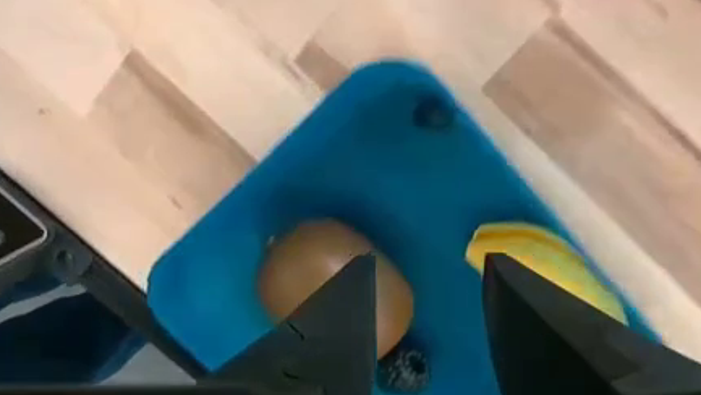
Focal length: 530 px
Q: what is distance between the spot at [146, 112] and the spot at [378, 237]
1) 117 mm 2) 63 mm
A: 1
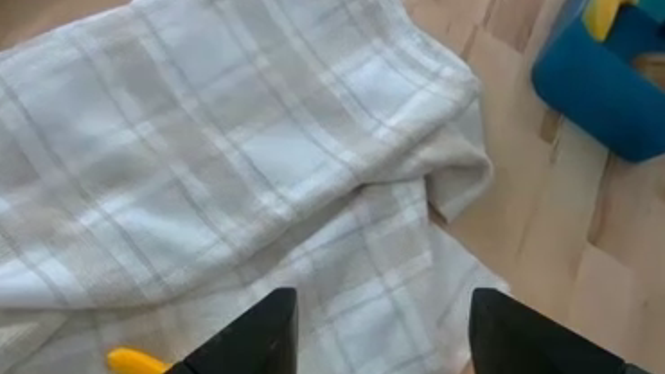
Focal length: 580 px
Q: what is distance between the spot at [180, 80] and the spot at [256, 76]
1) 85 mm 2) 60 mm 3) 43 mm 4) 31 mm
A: 3
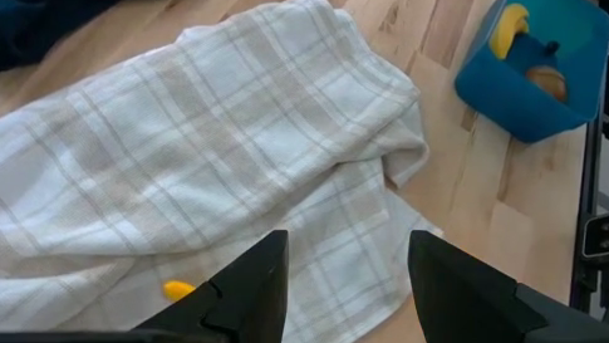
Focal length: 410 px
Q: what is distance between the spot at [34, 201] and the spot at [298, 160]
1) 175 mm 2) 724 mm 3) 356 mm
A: 1
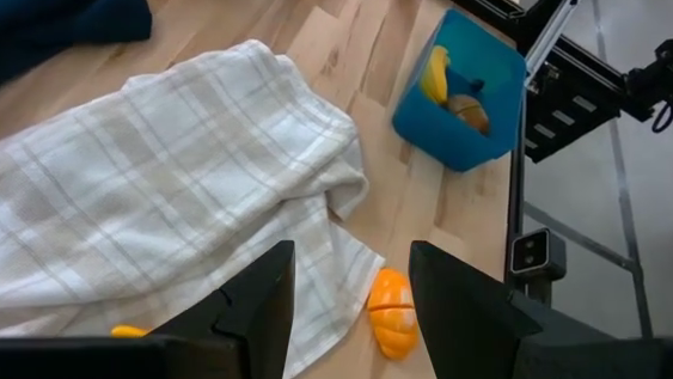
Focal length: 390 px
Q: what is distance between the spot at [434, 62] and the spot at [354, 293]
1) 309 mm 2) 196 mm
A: 1
